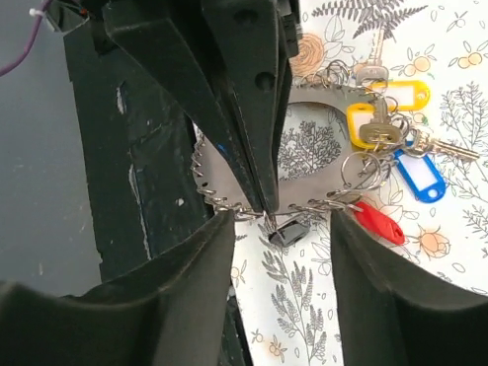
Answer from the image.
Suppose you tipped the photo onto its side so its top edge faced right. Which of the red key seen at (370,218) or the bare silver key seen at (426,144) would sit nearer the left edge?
the red key
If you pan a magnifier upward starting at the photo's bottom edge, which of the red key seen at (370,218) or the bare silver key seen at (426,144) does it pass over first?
the red key
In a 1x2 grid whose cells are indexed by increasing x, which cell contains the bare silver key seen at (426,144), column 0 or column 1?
column 1
